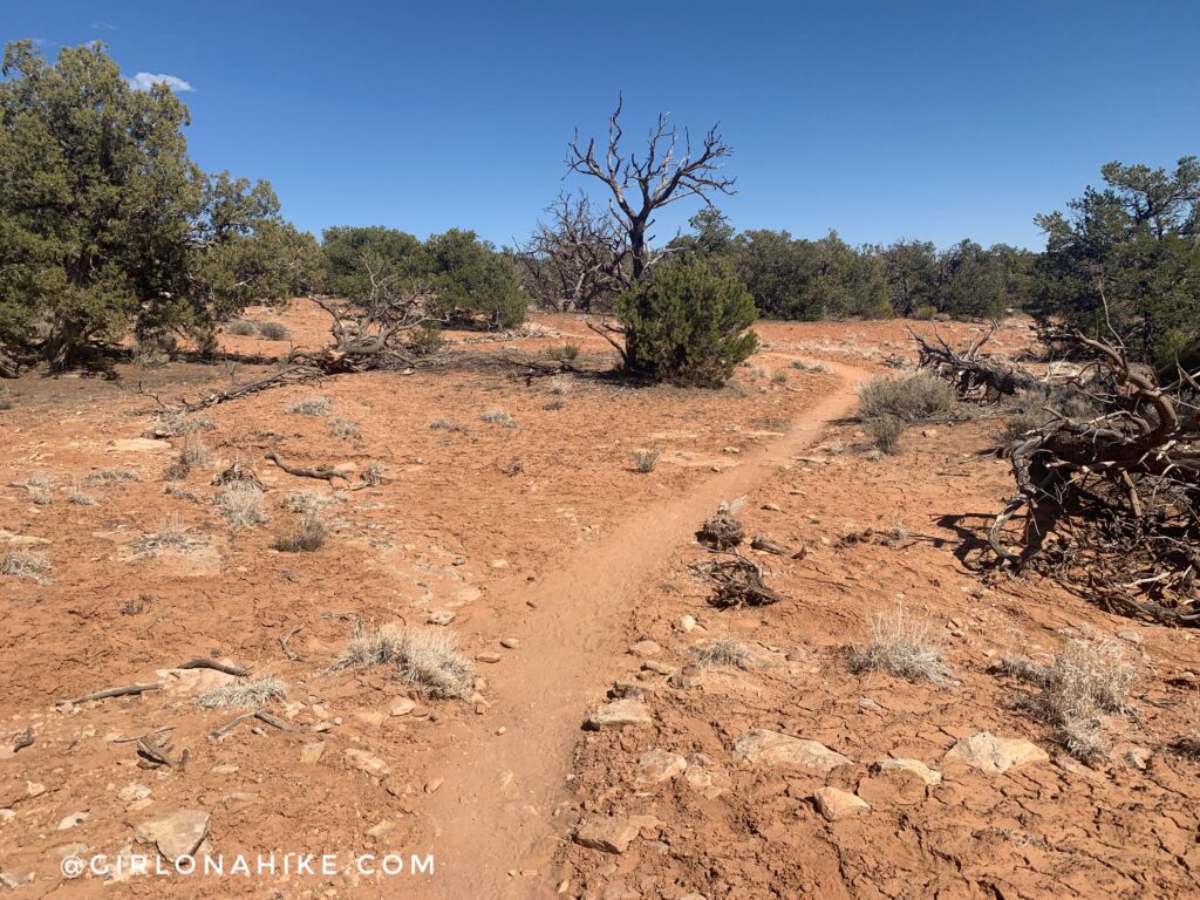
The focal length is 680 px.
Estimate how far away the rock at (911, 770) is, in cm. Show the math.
Edges: (875, 761), (942, 779)
Real span: about 34.0 cm
Span in pixels = sqrt((942 - 875)^2 + (779 - 761)^2) = 69 px
Distance = focal length * real span / span in pixels = 680 * 34.0 / 69 = 335.1 cm
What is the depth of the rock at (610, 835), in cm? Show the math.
Edges: (577, 825), (635, 839)
Real span: about 27.1 cm
Span in pixels = sqrt((635 - 577)^2 + (839 - 825)^2) = 60 px
Distance = focal length * real span / span in pixels = 680 * 27.1 / 60 = 307.1 cm
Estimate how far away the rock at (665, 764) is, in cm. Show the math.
Edges: (637, 767), (687, 767)
Real span: about 26.5 cm
Span in pixels = 687 - 637 = 50 px
Distance = focal length * real span / span in pixels = 680 * 26.5 / 50 = 360.4 cm
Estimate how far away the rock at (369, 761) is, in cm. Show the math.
Edges: (344, 751), (388, 772)
Real span: about 26.1 cm
Span in pixels = sqrt((388 - 344)^2 + (772 - 751)^2) = 49 px
Distance = focal length * real span / span in pixels = 680 * 26.1 / 49 = 362.2 cm
